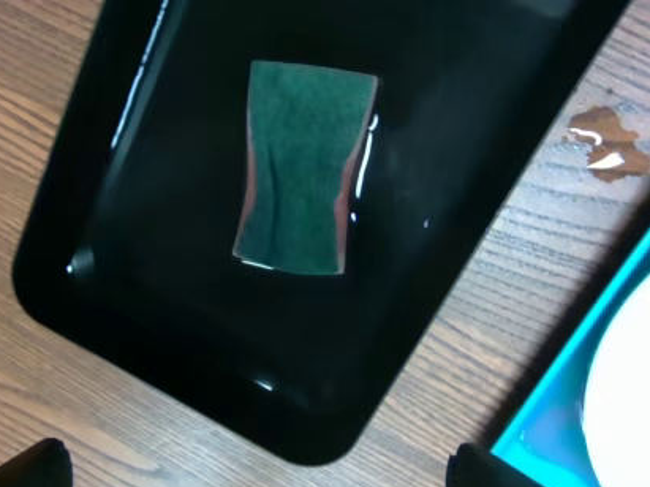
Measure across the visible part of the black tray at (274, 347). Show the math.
Physical span: about 19.8 cm
Edge pixels: (97, 29), (476, 241)
Apparent span = sqrt((476 - 97)^2 + (241 - 29)^2) = 434 px
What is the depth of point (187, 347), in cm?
28.8
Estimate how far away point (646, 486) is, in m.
0.24
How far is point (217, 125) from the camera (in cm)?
25.7
